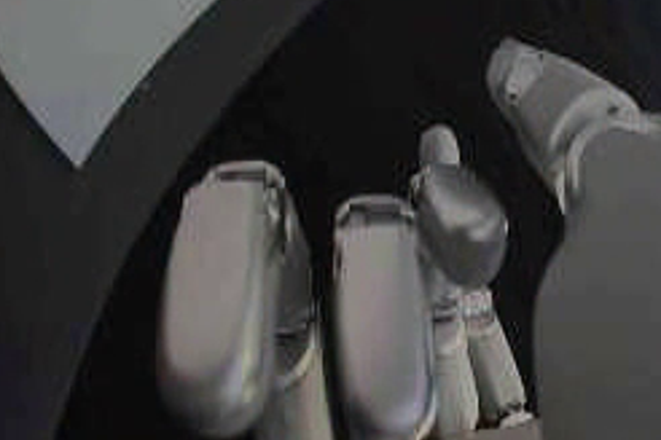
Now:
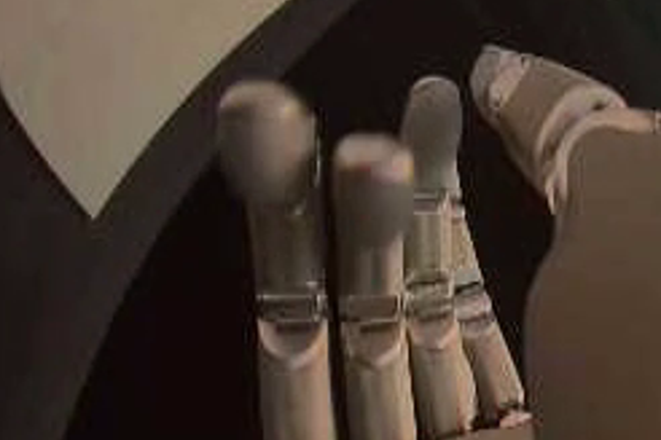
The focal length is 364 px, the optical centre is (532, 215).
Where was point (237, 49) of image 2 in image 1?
out of view
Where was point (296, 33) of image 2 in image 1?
out of view
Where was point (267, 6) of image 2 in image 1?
out of view
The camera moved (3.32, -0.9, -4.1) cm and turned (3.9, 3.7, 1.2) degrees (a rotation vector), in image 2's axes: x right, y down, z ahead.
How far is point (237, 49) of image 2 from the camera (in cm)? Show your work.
Match in image 1: out of view, so can't triangulate
Depth ≈ 20.6 cm
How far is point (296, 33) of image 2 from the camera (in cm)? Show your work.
Match in image 1: out of view, so can't triangulate
Depth ≈ 28.4 cm
